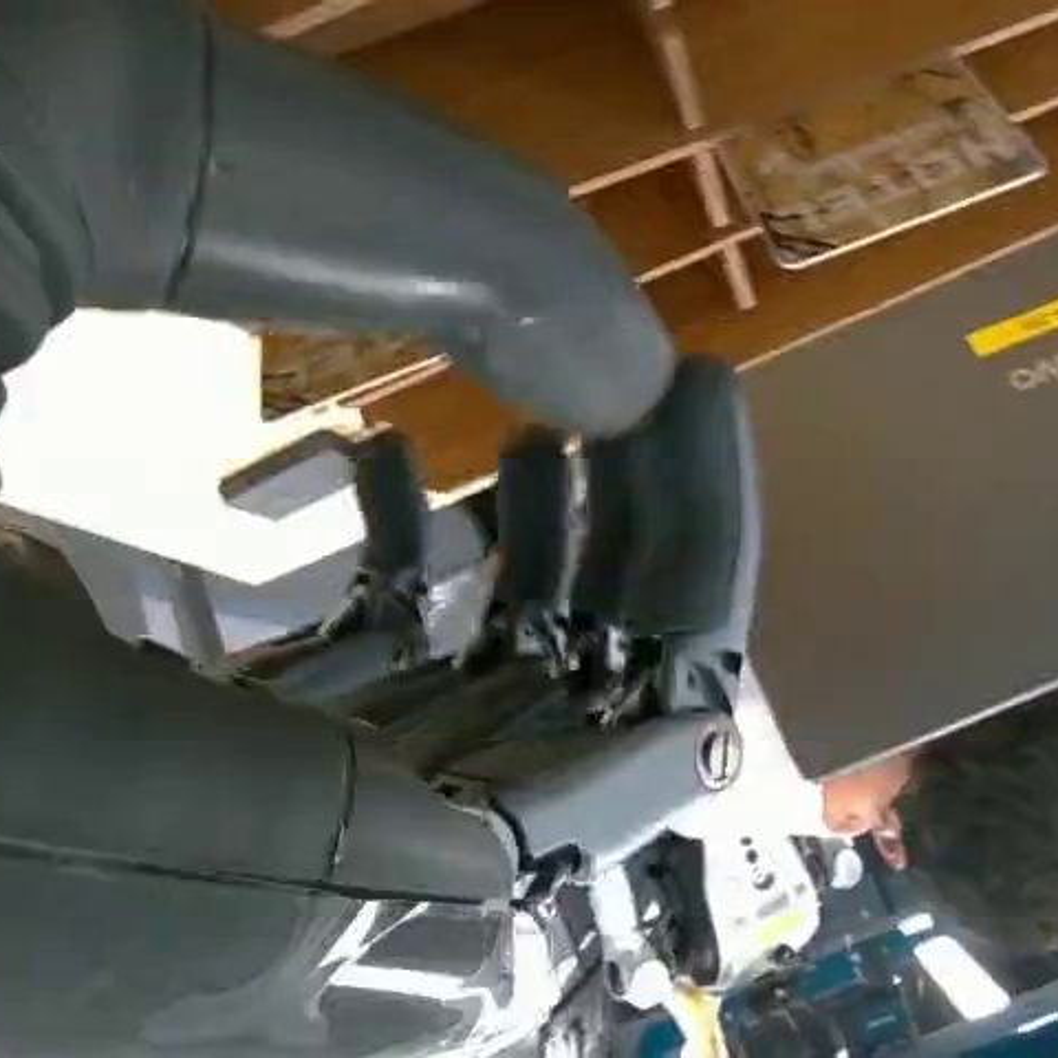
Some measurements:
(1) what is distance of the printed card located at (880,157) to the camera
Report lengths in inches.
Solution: 7.6 in.
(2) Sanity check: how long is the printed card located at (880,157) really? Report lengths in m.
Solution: 0.056 m.
